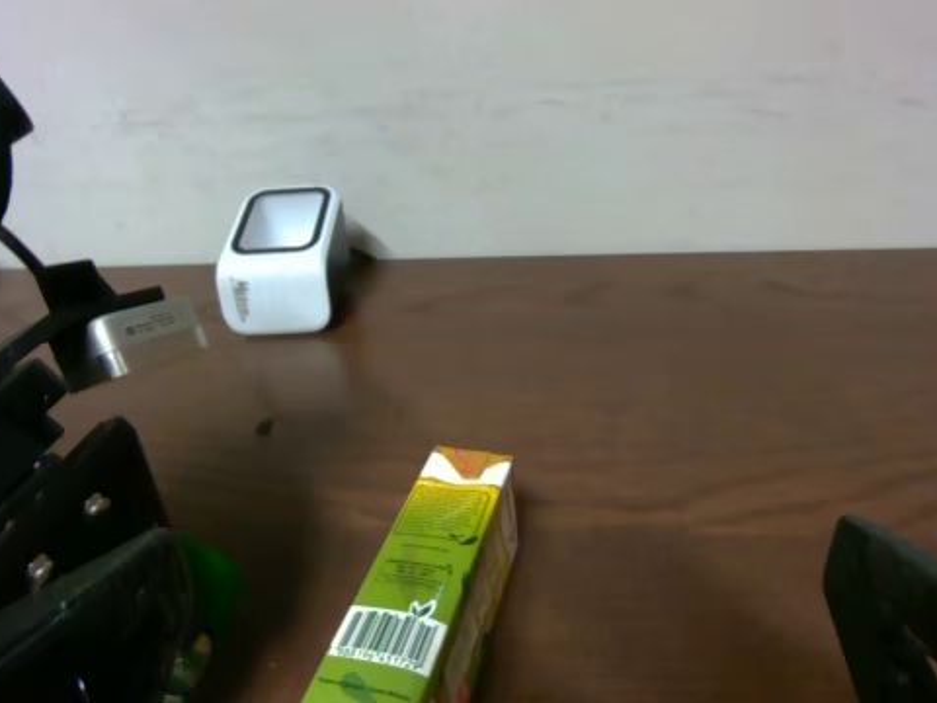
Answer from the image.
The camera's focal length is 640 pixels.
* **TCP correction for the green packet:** left 2.6 centimeters; down 9.8 centimeters
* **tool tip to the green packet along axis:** 8.0 centimeters
